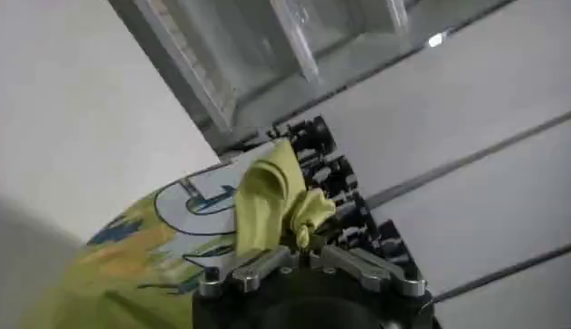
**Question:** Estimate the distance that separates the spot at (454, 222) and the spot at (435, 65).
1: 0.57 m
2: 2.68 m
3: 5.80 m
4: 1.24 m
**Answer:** 4

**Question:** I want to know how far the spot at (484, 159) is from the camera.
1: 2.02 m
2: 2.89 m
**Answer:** 1

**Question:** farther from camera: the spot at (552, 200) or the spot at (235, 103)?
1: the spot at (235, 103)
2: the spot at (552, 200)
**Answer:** 2

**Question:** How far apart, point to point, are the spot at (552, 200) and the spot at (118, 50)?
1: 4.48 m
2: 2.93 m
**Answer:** 2

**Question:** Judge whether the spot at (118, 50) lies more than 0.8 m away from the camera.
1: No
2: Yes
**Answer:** 1

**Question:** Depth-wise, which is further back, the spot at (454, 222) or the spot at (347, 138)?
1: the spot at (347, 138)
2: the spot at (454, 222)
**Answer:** 2

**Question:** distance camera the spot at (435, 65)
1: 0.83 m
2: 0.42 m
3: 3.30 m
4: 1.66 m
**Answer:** 4

